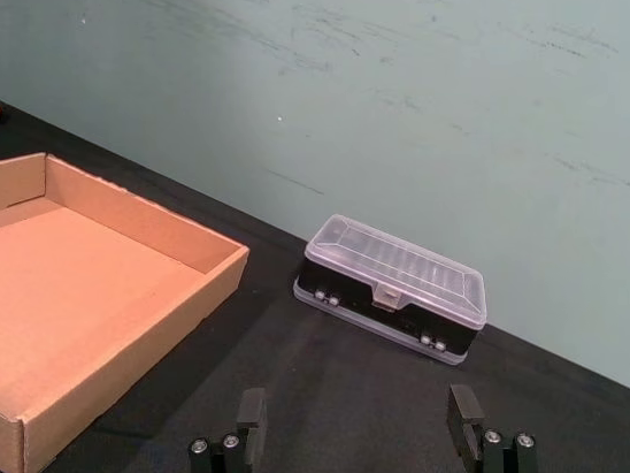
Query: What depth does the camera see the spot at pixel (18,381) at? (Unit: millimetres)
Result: 240 mm
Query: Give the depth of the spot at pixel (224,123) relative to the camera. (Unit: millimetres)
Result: 774 mm
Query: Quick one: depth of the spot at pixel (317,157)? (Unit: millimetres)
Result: 736 mm
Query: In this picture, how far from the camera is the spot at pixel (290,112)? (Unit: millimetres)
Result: 725 mm
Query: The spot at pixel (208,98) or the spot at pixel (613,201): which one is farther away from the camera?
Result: the spot at pixel (208,98)
